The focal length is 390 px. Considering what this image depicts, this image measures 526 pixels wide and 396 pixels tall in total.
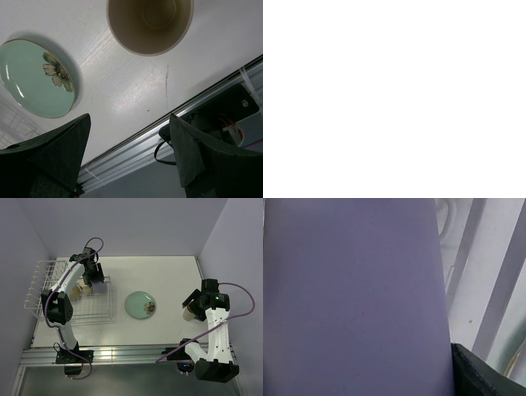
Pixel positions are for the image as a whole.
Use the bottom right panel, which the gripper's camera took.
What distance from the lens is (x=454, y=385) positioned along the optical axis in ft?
0.413

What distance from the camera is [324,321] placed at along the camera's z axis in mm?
113

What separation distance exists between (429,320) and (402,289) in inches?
0.52

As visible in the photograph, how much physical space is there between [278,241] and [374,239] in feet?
0.114

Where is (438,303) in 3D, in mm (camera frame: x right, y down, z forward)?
(15, 2, 133)

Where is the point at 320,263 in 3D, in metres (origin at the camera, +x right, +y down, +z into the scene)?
(-0.024, -0.010, 0.122)

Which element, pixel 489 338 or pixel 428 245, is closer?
pixel 428 245

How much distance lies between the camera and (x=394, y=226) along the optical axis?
13.3cm

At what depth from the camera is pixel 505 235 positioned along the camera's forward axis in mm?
293

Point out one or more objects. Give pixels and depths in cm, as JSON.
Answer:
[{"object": "lavender cup", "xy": [355, 321], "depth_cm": 11.3}]

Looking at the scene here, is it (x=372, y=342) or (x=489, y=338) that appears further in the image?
(x=489, y=338)

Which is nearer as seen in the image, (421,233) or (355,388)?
(355,388)

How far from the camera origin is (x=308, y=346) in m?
0.110

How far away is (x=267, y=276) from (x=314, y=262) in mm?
22

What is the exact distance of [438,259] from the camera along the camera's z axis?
0.145 meters

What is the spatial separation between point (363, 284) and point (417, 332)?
0.072ft

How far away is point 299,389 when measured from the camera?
104mm

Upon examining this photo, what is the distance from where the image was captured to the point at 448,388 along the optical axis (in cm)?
11.8
